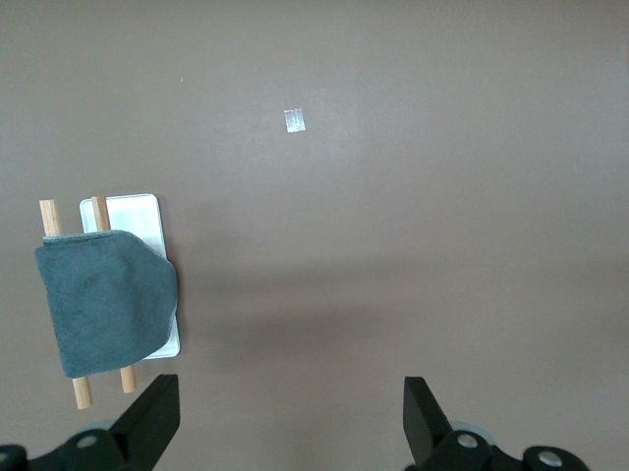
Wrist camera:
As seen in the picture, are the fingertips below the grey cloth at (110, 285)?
yes
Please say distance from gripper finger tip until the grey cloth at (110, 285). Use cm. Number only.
35.5
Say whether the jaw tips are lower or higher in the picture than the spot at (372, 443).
higher
